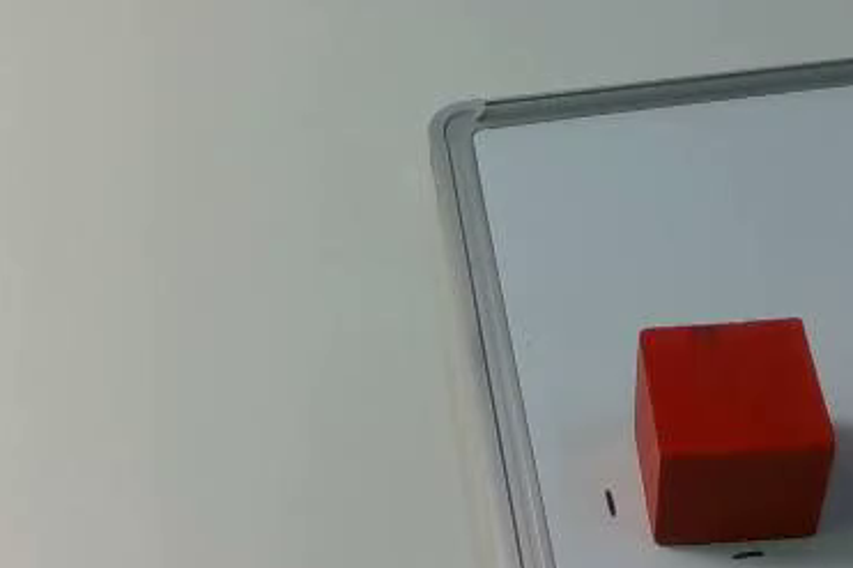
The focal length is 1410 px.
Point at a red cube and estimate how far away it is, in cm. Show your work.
Location: (736, 440)
Endpoints: (727, 325), (741, 539)
Size in pixels = √((741 − 727)² + (539 − 325)²) = 214 px
Physical size ≈ 6.7 cm
Depth = focal length × physical size / size in pixels = 1410 × 6.7 / 214 = 44.1 cm
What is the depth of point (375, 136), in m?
0.599
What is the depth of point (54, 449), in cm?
50.0
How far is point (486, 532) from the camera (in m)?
0.462
